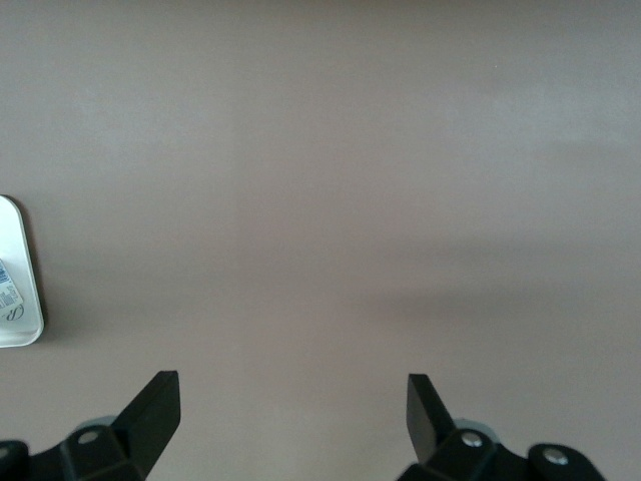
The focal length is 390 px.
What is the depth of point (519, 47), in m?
0.517
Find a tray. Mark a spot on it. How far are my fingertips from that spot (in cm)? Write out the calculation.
Where the fingertips would meet: pixel (297, 383), depth ≈ 16.4 cm
Tray: pixel (22, 242), depth ≈ 53.3 cm
Forward = object depth - fingertip depth = 53.3 - 16.4 = 36.9 cm
Right of the fingertips ≈ -40.6 cm
Down from the fingertips ≈ -6.0 cm
Total distance = √(forward² + right² + down²) = √(36.9² + (-40.6)² + (-6.0)²) = 55.2 cm
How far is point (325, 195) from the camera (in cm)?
54.5
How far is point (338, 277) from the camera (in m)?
0.569
